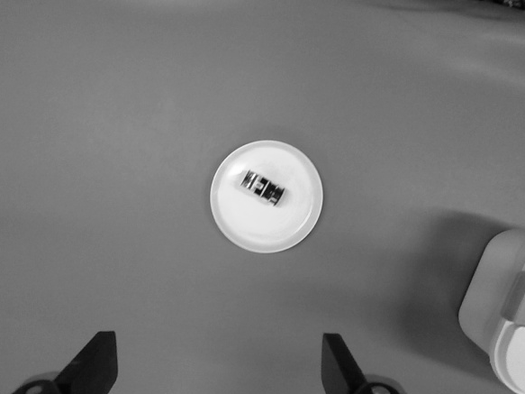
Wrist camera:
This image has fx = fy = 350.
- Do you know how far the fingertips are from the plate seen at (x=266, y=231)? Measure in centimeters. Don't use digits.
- Forty-three centimetres.
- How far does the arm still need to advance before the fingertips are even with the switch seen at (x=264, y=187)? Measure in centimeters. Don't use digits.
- Forty centimetres.
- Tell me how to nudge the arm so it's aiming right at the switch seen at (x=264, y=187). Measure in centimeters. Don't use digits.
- Right by five centimetres and up by eight centimetres.
